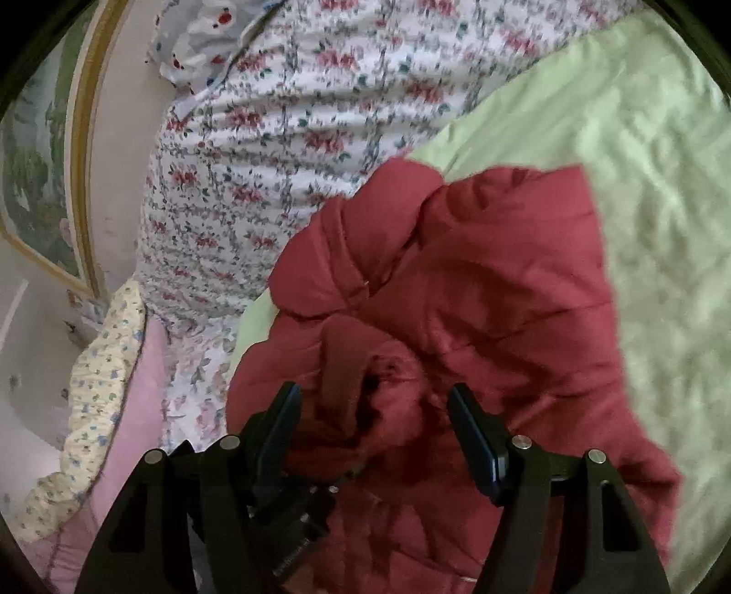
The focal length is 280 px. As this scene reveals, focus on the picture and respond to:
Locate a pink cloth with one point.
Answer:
(132, 389)

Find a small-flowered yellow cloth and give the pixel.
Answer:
(96, 383)

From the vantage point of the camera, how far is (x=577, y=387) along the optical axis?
0.10m

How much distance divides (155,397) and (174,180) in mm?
573

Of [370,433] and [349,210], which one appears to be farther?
[349,210]

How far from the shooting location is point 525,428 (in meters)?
0.12

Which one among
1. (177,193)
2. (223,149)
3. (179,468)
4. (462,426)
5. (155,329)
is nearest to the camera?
(179,468)

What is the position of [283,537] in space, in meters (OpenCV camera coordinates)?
(-0.056, 0.145, 0.131)

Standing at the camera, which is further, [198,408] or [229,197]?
[198,408]

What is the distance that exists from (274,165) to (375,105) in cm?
16.1

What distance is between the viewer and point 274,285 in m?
0.36

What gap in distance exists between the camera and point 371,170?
0.35 meters

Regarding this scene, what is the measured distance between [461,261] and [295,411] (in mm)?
115

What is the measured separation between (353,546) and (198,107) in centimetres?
54.3

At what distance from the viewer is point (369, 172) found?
355 mm

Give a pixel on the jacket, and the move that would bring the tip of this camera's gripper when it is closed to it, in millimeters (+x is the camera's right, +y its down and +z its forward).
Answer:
(480,283), offset (57, -52, 11)

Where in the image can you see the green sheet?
[617,137]

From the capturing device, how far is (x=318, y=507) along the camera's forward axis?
143 millimetres

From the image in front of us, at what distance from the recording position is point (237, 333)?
61.5cm

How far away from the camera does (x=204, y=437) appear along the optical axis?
0.56 meters

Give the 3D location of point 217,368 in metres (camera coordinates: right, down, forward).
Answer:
(-0.385, 0.140, 0.621)
